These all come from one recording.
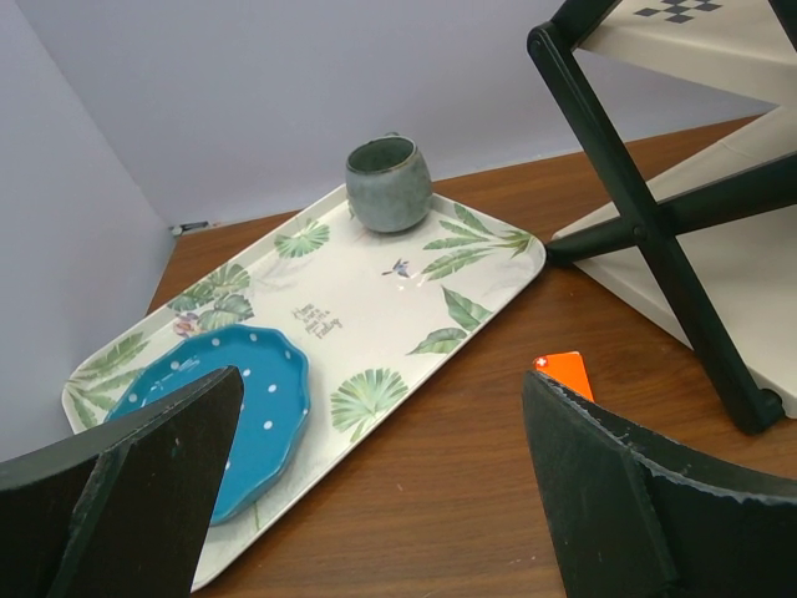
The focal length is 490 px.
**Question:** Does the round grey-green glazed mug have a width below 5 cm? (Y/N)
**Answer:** N.

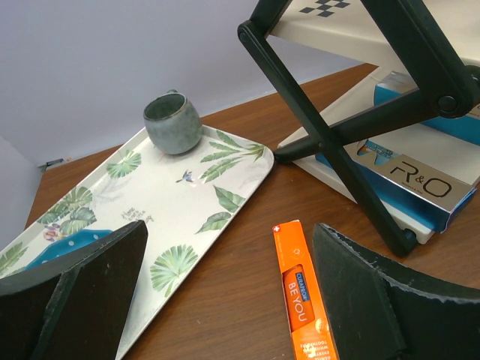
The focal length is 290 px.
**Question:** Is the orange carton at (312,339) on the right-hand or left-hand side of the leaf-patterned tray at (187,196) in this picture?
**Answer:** right

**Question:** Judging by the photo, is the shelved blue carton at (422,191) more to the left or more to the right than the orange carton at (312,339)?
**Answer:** right

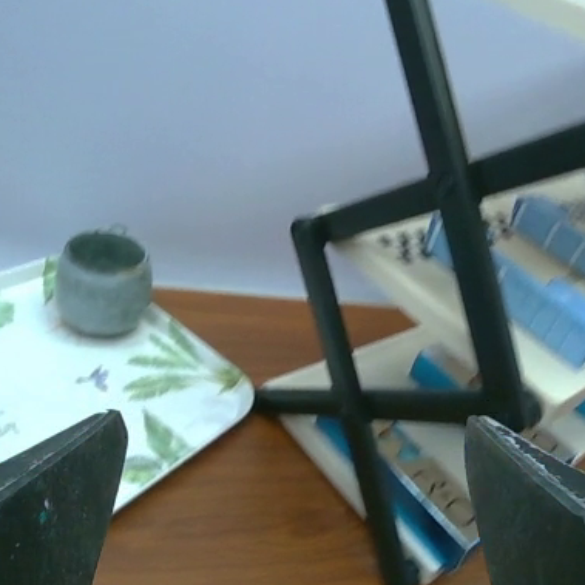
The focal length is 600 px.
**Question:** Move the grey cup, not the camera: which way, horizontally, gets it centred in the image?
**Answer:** right

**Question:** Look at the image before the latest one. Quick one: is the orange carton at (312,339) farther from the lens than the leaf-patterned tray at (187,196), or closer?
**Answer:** closer

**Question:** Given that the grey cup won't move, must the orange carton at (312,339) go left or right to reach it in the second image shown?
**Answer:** left

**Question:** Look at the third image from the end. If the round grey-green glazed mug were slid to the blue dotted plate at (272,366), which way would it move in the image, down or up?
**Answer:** down

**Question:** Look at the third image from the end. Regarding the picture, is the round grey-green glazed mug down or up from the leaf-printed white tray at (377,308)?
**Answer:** up

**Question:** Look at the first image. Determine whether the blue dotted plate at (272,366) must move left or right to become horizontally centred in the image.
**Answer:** right

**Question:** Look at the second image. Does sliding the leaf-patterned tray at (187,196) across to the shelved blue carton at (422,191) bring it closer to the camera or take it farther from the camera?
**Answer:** closer

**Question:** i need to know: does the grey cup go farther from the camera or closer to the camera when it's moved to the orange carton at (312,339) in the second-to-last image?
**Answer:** closer

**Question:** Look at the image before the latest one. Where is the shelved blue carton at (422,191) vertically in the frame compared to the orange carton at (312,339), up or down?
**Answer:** up

